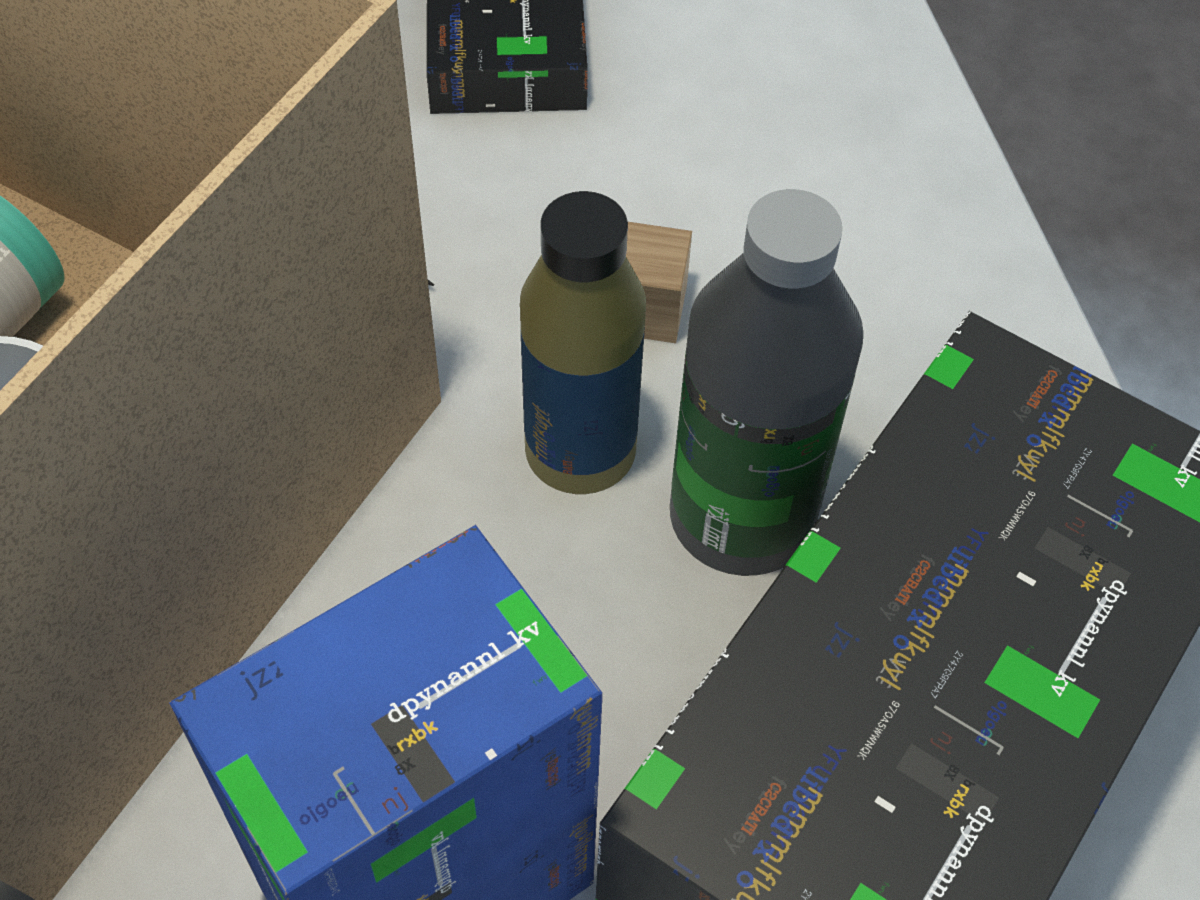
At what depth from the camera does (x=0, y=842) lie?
1.723 ft

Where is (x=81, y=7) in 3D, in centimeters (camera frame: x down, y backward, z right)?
(-16.1, -59.9, -18.8)

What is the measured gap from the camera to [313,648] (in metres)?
0.451

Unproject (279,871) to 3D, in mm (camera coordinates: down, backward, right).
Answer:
(107, -417, -81)

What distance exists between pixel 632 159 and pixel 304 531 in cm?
25.3

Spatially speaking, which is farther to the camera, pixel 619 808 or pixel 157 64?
pixel 157 64

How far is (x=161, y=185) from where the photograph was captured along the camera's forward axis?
669mm

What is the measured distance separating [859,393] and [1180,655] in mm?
201

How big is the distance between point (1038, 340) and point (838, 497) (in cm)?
19.3

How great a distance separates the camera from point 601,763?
60.8 centimetres

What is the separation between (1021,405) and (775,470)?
0.303 feet

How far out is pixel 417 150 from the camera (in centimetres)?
76.9

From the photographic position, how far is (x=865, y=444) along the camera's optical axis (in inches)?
27.00

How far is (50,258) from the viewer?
2.226ft

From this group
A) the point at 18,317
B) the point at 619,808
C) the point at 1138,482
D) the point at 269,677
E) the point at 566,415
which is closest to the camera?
the point at 269,677

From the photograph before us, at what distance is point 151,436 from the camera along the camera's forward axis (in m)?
0.495

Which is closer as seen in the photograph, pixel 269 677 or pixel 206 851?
pixel 269 677
